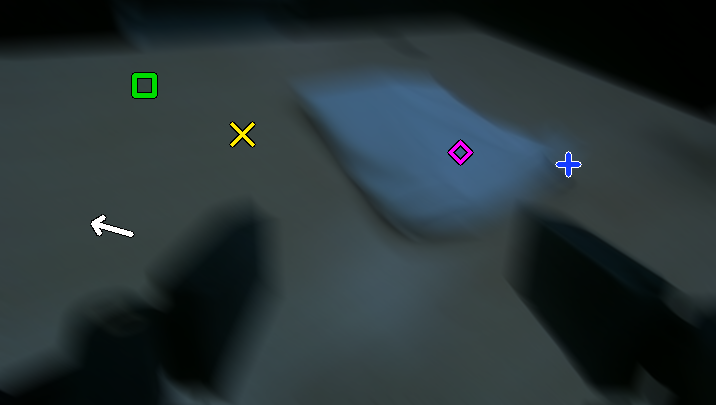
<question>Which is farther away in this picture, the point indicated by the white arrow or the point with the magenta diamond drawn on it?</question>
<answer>The point with the magenta diamond drawn on it.</answer>
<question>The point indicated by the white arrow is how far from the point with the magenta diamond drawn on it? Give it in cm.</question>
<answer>25.4 cm.</answer>
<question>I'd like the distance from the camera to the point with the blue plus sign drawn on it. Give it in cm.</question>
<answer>34.5 cm.</answer>
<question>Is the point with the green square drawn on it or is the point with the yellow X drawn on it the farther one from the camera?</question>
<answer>The point with the green square drawn on it.</answer>
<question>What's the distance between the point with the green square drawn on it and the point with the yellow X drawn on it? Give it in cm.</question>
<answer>13.5 cm.</answer>
